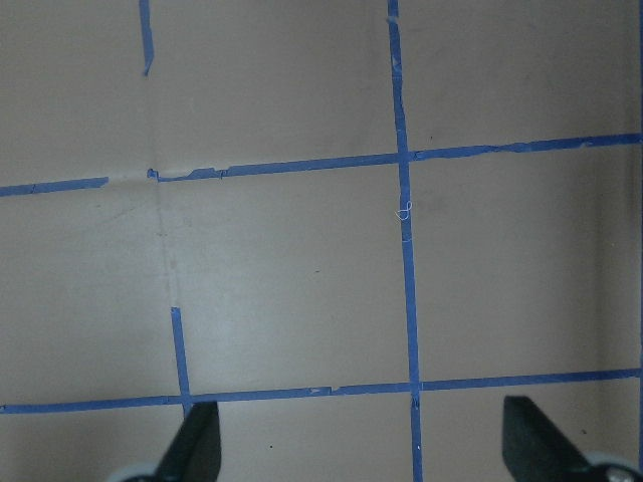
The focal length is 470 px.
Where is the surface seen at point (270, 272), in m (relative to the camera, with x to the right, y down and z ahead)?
(-0.054, 0.032, 0.486)

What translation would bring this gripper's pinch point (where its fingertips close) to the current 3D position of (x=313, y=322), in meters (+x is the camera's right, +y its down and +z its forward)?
(-0.021, 0.027, 0.331)

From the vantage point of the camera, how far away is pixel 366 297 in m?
0.486

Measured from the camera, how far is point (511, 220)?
0.471 meters

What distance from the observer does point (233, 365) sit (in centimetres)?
50.0

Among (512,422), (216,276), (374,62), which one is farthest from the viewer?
(216,276)

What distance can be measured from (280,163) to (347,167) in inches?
2.63

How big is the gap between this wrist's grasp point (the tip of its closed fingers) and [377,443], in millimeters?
386

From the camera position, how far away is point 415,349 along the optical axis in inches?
19.38

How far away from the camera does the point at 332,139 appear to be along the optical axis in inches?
18.31

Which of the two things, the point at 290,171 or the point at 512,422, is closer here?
the point at 512,422

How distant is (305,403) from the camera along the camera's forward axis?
50.4cm

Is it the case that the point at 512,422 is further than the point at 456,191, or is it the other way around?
the point at 456,191

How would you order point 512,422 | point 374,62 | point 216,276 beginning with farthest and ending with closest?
point 216,276, point 374,62, point 512,422

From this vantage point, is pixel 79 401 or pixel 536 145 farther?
pixel 79 401

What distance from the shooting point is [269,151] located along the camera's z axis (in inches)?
18.45

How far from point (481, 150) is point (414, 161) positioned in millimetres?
67

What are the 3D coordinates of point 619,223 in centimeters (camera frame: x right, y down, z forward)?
(29.9, -1.9, 46.8)

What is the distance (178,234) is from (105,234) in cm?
7.6

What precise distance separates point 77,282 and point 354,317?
294 millimetres

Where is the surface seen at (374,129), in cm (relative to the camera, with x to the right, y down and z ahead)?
(5.1, -11.2, 46.2)

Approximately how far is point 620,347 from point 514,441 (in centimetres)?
43.6

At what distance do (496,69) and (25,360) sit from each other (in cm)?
57.7

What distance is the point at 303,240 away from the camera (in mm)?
480

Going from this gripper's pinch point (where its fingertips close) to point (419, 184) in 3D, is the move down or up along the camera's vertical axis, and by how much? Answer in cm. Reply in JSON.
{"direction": "up", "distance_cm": 11.6}

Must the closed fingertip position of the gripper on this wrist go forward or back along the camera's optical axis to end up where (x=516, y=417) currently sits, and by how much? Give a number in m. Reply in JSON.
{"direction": "back", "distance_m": 0.026}

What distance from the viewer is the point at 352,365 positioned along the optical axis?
496mm
